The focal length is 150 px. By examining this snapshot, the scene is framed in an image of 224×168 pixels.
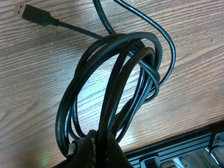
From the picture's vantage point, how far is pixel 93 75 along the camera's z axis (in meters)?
0.231

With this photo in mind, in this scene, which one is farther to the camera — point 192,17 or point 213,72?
point 213,72

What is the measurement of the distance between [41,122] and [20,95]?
64 millimetres

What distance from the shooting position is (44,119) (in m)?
0.255

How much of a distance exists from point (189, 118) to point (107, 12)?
0.938 feet

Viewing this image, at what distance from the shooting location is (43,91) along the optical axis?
0.742ft

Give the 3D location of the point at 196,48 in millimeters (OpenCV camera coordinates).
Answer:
(134, -57, 247)

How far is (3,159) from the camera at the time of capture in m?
0.285

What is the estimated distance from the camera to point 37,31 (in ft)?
0.596

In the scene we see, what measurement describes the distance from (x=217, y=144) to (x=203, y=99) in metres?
0.135

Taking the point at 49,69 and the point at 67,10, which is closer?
the point at 67,10

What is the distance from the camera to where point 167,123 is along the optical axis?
0.334 m

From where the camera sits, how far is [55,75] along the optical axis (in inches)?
8.55

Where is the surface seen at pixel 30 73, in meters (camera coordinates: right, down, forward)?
(-0.116, -0.014, 0.207)

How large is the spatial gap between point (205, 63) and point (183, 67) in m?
0.041

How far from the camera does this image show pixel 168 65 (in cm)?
25.3

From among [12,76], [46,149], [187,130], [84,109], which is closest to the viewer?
[12,76]
